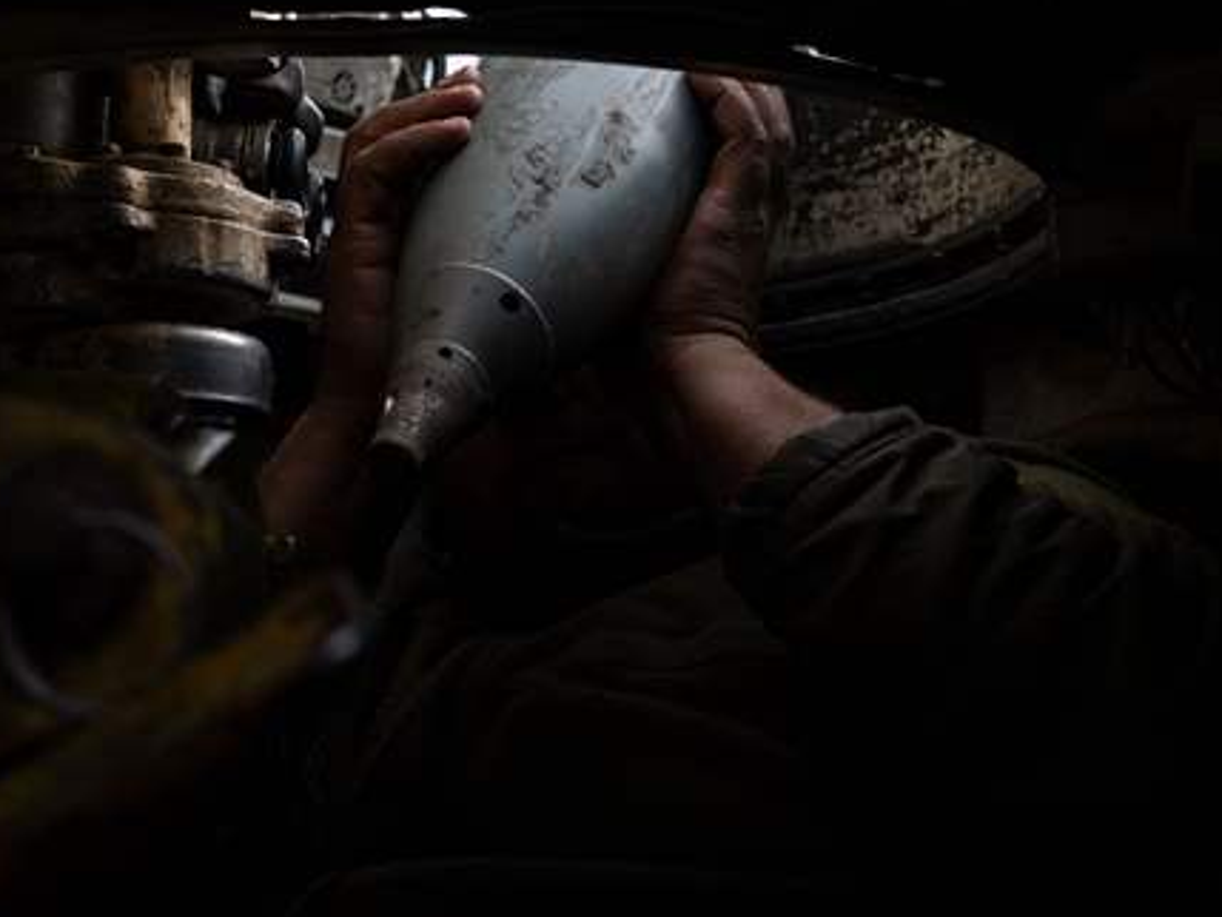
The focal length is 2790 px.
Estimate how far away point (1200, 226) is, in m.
1.31
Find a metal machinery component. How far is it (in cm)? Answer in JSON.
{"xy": [126, 229], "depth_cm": 131.3}
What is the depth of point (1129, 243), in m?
1.36
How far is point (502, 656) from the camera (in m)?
1.77
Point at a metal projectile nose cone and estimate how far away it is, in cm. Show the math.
Location: (431, 400)
Opposite edges: (403, 451), (462, 348)
Size in pixels = √((462 - 403)² + (451 - 348)²) = 119 px
Actual size ≈ 6.1 cm
Distance from the camera = focal length · actual size / size in pixels = 2790 · 6.1 / 119 = 143.0 cm
